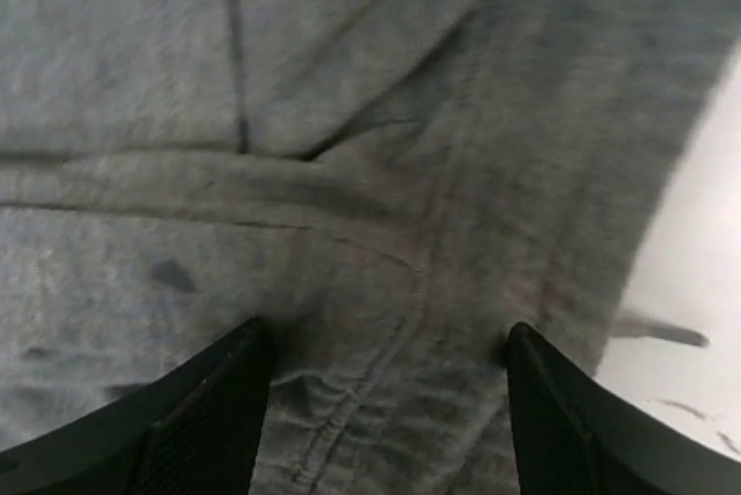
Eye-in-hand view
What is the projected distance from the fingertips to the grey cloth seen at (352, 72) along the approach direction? 0.036 m
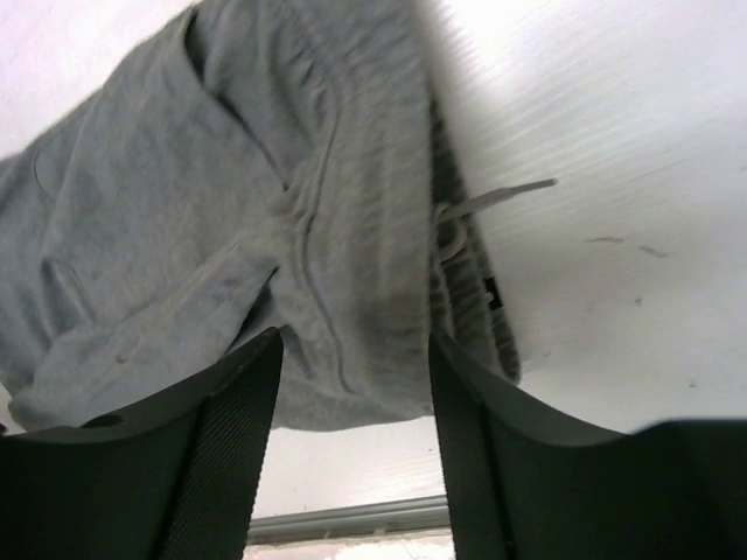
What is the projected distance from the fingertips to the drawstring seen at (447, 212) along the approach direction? 0.089 m
